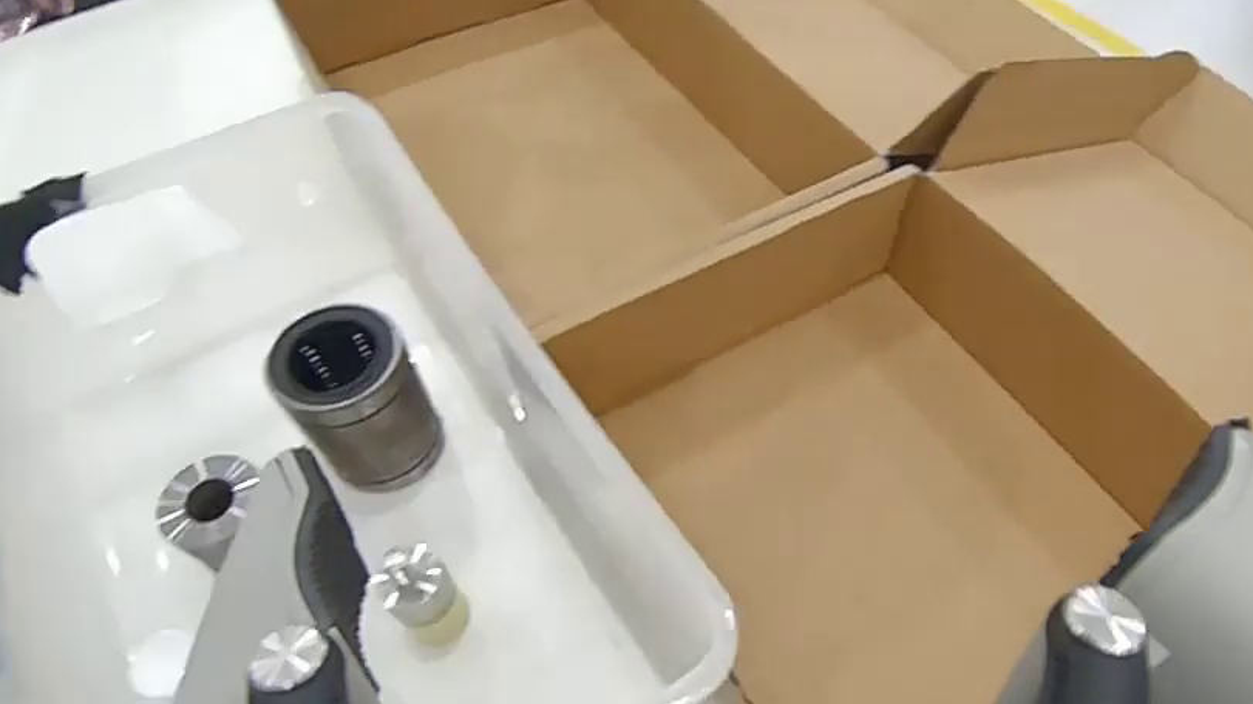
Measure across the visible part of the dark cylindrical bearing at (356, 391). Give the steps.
Physical span ~ 8.1 cm
Edges: (302, 318), (421, 477)
Span in pixels = sqrt((421 - 302)**2 + (477 - 318)**2) = 199 px
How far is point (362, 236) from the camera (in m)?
0.372
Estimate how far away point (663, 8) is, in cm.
46.7
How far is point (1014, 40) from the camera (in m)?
0.520
